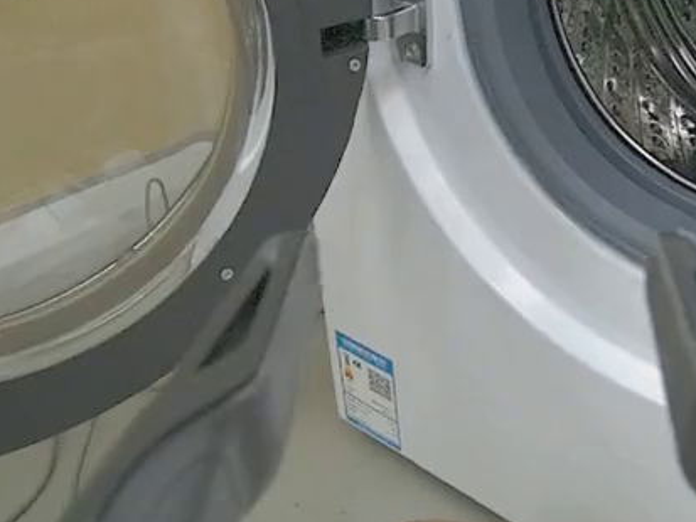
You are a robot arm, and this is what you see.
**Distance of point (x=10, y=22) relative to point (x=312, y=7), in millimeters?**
Best guess: 165mm.

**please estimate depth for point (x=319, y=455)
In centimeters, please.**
81.1cm.

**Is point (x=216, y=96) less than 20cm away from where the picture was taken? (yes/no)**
No.

